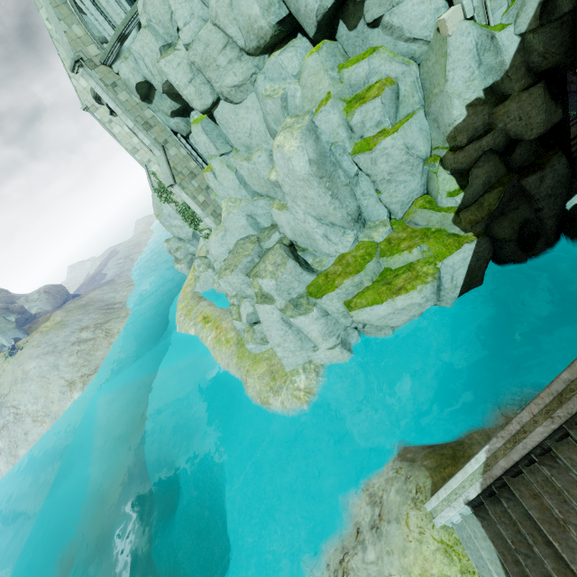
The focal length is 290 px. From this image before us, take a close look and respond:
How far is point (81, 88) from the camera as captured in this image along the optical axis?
63.0 feet

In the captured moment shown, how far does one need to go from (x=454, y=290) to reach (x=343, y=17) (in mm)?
10272

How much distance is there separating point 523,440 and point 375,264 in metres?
7.22

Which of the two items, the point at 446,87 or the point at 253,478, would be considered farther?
the point at 253,478

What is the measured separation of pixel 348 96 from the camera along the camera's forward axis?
1038cm

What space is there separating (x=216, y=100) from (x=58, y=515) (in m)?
32.3

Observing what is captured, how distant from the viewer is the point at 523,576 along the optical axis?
16.7ft

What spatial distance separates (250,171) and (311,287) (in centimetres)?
694

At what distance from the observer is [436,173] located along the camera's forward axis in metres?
10.0

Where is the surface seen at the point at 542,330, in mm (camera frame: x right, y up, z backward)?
(8357, -1380, -9500)

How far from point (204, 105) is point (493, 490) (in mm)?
16339

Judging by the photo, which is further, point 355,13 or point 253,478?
point 253,478

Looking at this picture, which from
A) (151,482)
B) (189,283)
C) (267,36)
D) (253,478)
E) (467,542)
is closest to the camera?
(467,542)

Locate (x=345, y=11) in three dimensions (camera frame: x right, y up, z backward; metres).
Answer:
(1.87, 9.05, -9.42)

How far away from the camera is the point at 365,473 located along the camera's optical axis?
976cm

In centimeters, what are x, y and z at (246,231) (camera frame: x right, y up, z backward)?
(-242, 330, -1662)

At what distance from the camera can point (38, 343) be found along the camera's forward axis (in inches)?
1326

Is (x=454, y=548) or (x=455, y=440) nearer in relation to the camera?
(x=454, y=548)

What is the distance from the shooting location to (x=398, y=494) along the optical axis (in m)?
7.83

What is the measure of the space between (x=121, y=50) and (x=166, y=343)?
25.6m

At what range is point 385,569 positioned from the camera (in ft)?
23.6

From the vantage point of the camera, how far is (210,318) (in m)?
22.5

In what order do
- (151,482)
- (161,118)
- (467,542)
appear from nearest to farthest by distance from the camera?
1. (467,542)
2. (161,118)
3. (151,482)
